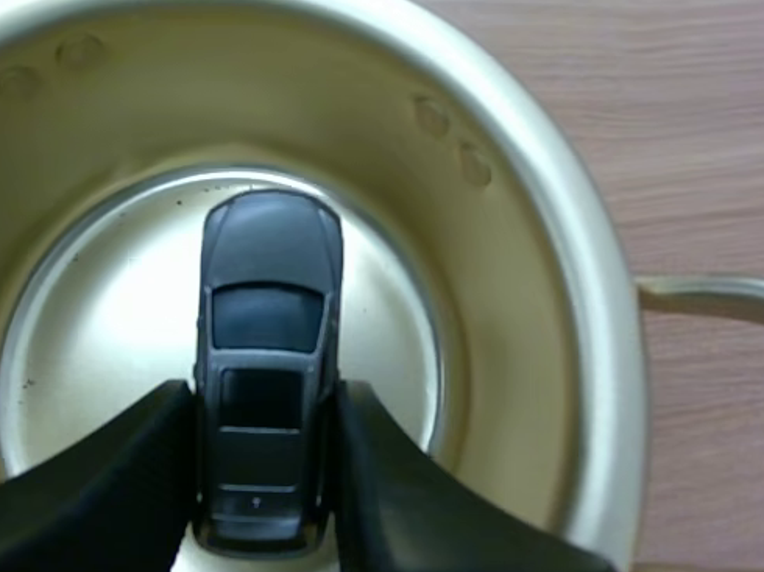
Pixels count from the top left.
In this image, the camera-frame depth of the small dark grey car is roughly 0.103 metres.
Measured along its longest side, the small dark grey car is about 0.066 metres.
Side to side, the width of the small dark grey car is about 0.025 metres.
